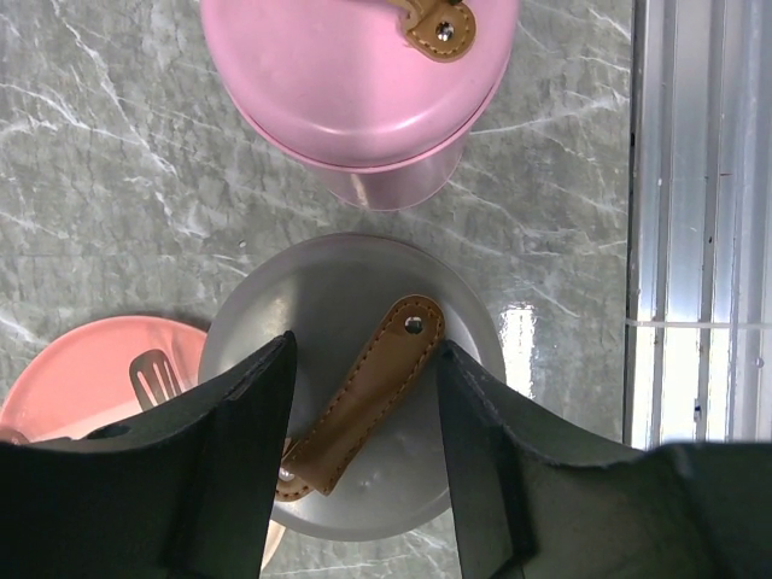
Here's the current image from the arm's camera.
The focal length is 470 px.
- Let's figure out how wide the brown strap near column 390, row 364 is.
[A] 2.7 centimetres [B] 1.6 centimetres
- [B] 1.6 centimetres
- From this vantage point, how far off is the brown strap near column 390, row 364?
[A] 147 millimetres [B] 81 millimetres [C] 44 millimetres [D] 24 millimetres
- [A] 147 millimetres
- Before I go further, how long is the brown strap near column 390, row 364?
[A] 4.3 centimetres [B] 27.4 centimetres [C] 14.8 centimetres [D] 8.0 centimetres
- [D] 8.0 centimetres
